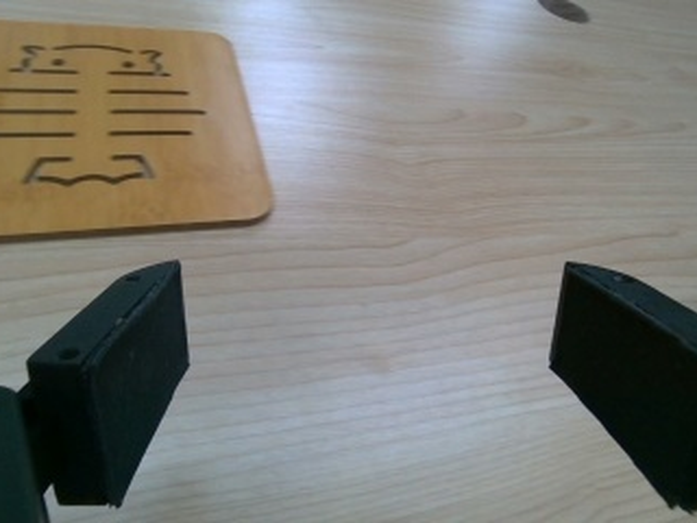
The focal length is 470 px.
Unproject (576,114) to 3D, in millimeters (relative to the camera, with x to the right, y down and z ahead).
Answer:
(147, -96, 312)

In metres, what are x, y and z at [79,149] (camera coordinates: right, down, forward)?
(-0.111, -0.046, 0.189)

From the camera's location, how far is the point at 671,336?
72mm

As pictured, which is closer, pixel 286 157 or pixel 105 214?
pixel 105 214

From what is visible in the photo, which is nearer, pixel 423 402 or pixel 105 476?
pixel 105 476

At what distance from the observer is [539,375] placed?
7.18 inches

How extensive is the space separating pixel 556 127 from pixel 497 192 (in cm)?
8.9

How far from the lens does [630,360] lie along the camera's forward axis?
0.080m

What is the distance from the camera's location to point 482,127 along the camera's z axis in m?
0.277

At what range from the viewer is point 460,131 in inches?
10.58

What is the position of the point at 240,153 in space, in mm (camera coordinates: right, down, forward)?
(-49, -49, 212)

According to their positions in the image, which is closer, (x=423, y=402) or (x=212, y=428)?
(x=212, y=428)

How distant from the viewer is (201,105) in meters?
0.225

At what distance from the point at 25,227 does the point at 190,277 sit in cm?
6.1

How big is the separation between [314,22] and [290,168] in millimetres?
143

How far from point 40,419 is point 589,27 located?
1.577 feet

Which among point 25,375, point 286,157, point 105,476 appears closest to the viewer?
point 105,476

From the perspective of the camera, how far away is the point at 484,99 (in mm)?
297

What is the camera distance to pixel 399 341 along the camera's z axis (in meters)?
0.177

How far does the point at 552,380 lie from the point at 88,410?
16.7 centimetres

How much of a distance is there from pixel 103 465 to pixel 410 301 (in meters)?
0.137

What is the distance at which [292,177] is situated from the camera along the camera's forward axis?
21.5cm

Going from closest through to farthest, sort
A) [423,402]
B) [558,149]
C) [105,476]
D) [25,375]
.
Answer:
1. [105,476]
2. [25,375]
3. [423,402]
4. [558,149]
